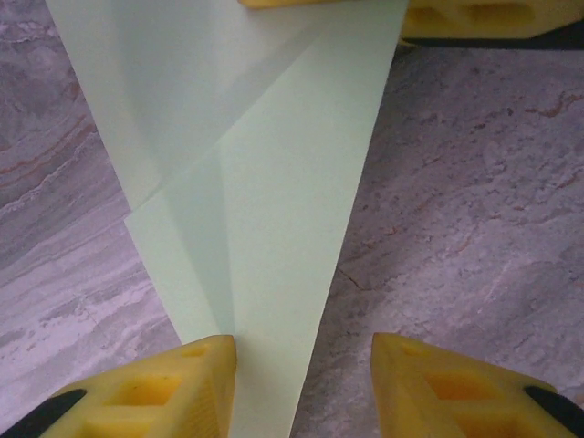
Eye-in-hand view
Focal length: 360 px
**Question:** The spot at (503, 391) from the paper plane @ (265, 210), distance? Measure in m. Just the number.
**Answer:** 0.066

**Question:** Depth reading at the paper plane @ (265, 210)? Measure in m. Just the number.
**Answer:** 0.098

**Question:** The spot at (6, 178) and the spot at (5, 300): distance? Measure in m. Just the number.
**Answer:** 0.039

**Question:** what depth is the spot at (5, 300) at
Measure in m. Just the number.
**Answer:** 0.112

**Question:** In this photo, does the spot at (379, 338) lie less than 0.2 m from the point the shot was taken from? True or false?
**Answer:** True.

**Question:** Tell me the distance from the camera to the spot at (503, 391). Measure in m. Just the number.
**Answer:** 0.061

**Question:** What distance separates the spot at (231, 187) from the camera? Measure in m. Just the number.
**Answer:** 0.102

